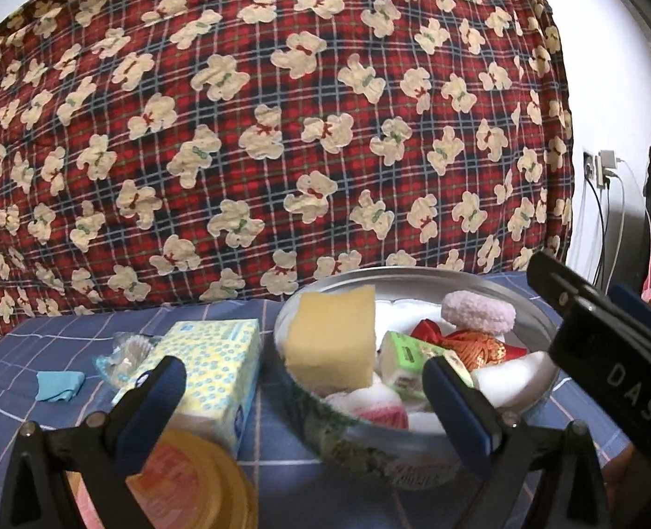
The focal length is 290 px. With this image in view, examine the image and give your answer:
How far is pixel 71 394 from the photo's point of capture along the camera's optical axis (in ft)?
0.615

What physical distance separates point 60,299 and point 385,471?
59.1 centimetres

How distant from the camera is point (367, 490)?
0.142 m

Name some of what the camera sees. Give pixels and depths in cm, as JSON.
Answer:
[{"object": "round tin", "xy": [409, 452], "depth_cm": 12.3}]

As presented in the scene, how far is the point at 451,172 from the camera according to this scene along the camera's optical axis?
432mm

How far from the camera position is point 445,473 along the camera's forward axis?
0.412 feet

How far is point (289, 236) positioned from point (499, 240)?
40.2 cm

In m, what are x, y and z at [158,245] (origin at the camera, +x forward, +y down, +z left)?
(0.361, -0.030, 0.240)

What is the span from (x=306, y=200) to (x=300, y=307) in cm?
22.6

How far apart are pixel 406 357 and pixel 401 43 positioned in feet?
1.489

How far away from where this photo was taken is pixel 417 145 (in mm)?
409

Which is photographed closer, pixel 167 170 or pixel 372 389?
pixel 372 389

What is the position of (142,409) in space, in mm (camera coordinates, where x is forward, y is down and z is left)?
(65, 44, 55)

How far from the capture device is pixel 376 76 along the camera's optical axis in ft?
1.162

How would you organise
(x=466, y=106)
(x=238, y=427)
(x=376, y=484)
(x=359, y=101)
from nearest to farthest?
(x=376, y=484)
(x=238, y=427)
(x=359, y=101)
(x=466, y=106)

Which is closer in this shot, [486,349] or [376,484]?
[376,484]

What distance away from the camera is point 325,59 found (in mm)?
324

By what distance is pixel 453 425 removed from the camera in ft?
0.254
